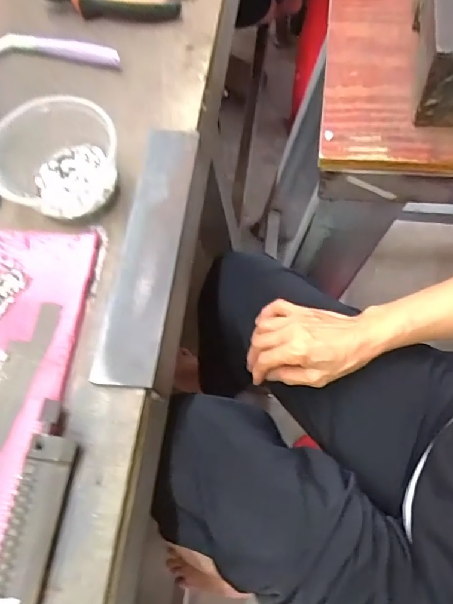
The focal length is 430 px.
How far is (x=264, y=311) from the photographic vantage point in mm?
479

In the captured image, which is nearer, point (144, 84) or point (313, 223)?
point (144, 84)

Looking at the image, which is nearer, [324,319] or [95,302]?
[95,302]

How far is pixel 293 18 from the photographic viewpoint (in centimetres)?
138.6

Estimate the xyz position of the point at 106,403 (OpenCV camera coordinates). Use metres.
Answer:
(-0.093, 0.081, 0.342)

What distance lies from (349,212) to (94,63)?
1.029 feet

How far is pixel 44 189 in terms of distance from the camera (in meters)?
0.422

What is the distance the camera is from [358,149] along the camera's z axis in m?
0.456

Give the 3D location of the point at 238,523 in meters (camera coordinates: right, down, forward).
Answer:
(0.011, 0.197, 0.365)

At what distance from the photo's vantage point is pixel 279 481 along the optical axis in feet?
1.225

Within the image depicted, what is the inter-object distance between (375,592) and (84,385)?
277 mm

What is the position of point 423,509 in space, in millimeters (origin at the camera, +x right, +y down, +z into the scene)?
(164, 173, 330)

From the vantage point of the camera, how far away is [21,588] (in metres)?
0.281

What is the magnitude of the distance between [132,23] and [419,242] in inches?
33.19

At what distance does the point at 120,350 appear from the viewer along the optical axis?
353 millimetres

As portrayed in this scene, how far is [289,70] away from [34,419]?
4.541 ft

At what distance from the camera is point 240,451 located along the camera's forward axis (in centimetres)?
39.3

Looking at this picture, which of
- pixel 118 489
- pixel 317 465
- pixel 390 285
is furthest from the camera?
pixel 390 285

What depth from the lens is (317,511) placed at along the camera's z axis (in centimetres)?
35.2

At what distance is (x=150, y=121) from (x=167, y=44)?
0.310 ft

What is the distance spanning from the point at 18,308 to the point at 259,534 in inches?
10.96

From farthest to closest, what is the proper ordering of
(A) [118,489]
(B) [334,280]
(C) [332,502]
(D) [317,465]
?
(B) [334,280], (D) [317,465], (C) [332,502], (A) [118,489]

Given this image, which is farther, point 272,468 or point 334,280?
point 334,280
